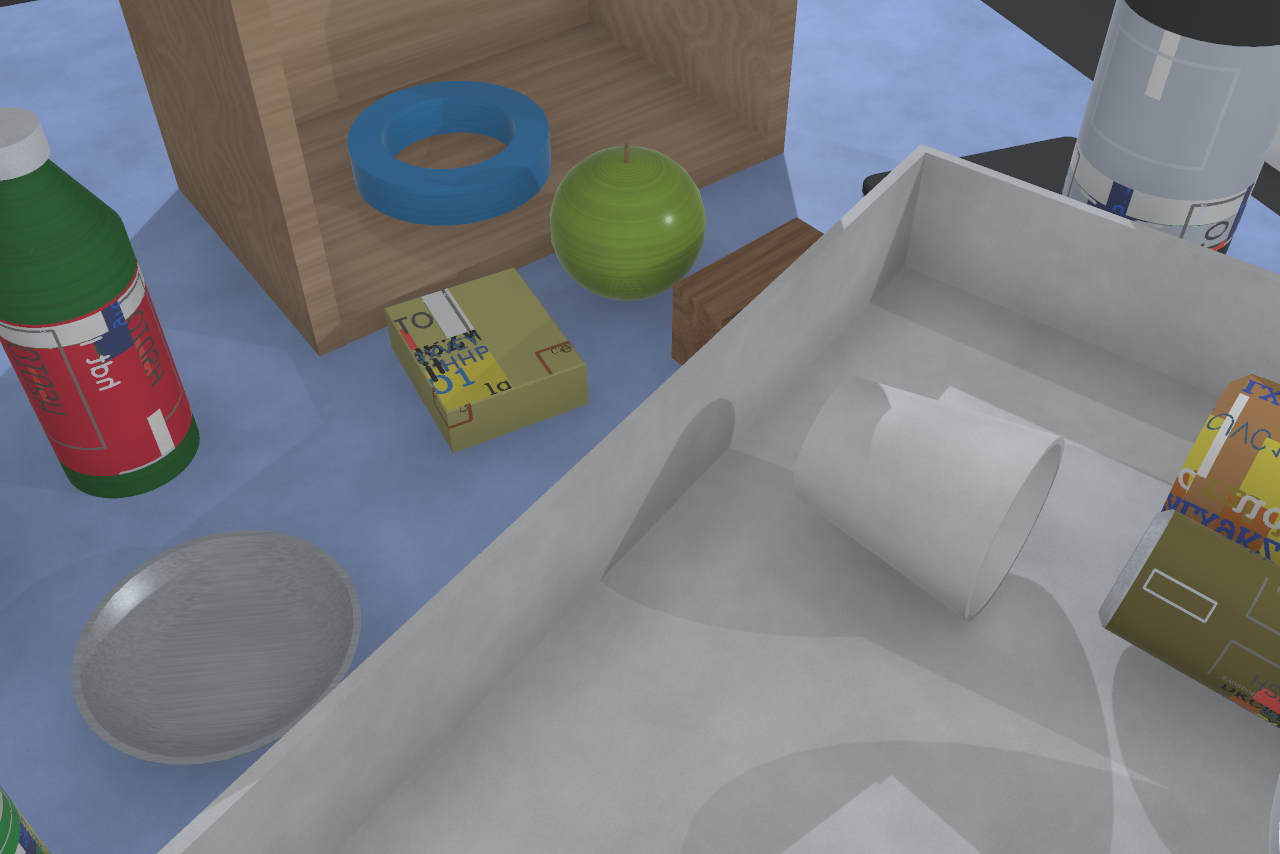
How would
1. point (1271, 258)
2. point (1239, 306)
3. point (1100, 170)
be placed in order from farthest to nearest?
1. point (1271, 258)
2. point (1100, 170)
3. point (1239, 306)

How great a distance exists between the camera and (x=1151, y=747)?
46.7cm

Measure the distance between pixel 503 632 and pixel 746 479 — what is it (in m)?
0.15

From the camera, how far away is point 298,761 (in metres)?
0.39

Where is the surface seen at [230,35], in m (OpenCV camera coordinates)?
(-0.170, -0.163, 0.514)

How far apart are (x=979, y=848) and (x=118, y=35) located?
2.544 feet

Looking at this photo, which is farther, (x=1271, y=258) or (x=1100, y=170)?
(x=1271, y=258)

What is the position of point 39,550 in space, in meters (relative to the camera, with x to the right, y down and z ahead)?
(-0.262, 0.054, 0.540)

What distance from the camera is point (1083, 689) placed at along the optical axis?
1.590 feet

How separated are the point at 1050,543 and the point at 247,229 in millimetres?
422

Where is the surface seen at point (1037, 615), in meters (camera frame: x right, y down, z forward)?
(0.164, 0.078, 0.510)

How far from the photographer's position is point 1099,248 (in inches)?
23.41

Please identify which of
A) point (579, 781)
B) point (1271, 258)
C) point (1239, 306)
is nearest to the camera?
point (579, 781)

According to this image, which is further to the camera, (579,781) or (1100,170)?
(1100,170)

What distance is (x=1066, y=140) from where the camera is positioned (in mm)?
753

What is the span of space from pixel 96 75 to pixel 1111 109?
2.105 feet

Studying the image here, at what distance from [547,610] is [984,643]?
0.18 m

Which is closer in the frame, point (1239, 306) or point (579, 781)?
point (579, 781)

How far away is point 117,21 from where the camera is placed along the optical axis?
2.895ft

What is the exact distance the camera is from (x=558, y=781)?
1.501ft

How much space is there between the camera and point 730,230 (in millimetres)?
703

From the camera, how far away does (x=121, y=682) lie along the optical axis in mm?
482

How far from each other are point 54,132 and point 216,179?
8.13 inches
